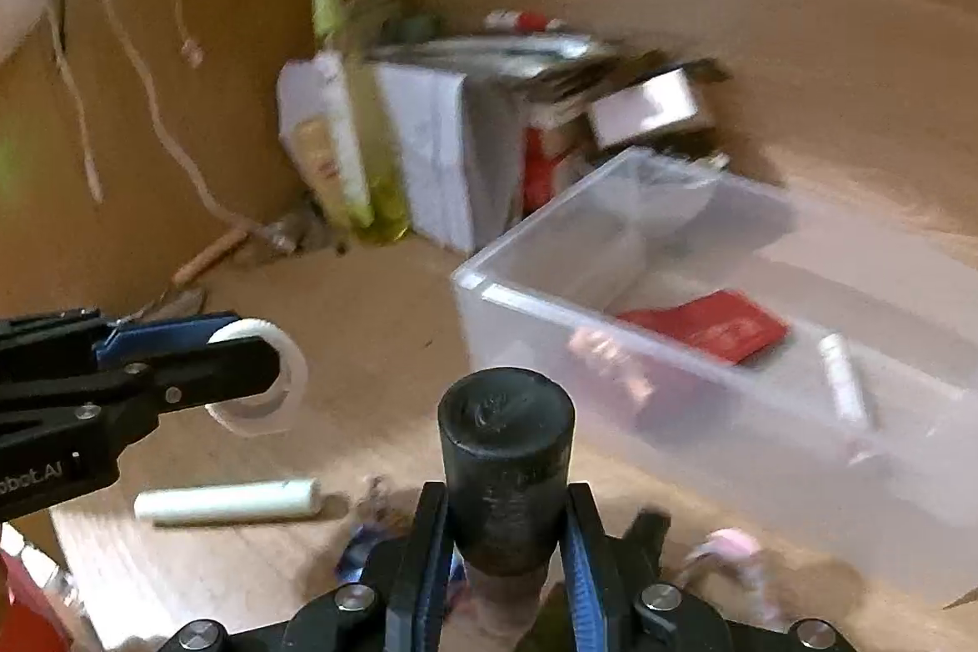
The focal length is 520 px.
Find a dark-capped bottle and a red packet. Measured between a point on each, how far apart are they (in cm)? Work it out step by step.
Dark-capped bottle: pixel (506, 479), depth ≈ 9.2 cm
Red packet: pixel (711, 325), depth ≈ 26.5 cm
Difference across the image ≈ 12.3 cm
Depth difference = 26.5 - 9.2 = 17.3 cm
Total distance = √(difference across the image² + depth difference²) = √(12.3² + 17.3²) = 21.2 cm
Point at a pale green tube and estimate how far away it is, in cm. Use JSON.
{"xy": [227, 502], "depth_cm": 21.4}
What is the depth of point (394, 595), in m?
0.081
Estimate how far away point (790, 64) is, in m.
0.272
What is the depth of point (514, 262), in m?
0.227
